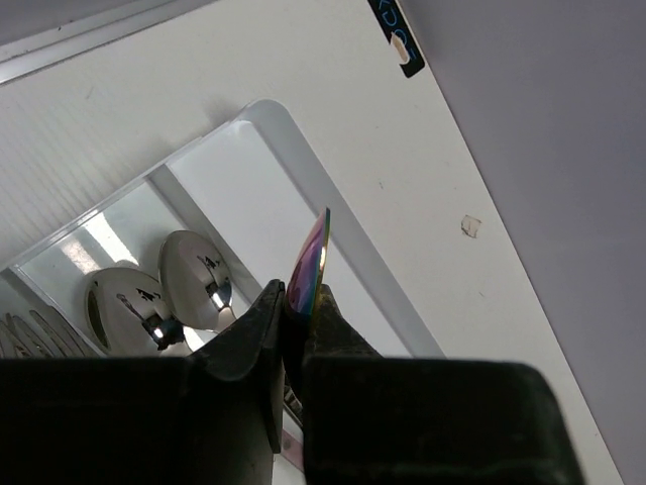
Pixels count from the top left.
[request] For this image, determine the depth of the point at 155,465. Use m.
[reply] ~0.041 meters.
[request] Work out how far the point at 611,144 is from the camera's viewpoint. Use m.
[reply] ~0.319 meters.
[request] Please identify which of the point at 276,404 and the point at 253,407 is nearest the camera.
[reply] The point at 253,407.
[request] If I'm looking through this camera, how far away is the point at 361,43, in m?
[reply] ~0.326 meters.
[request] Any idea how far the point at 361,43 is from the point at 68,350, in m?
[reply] ~0.301 meters.
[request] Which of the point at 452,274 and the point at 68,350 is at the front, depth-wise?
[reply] The point at 68,350.
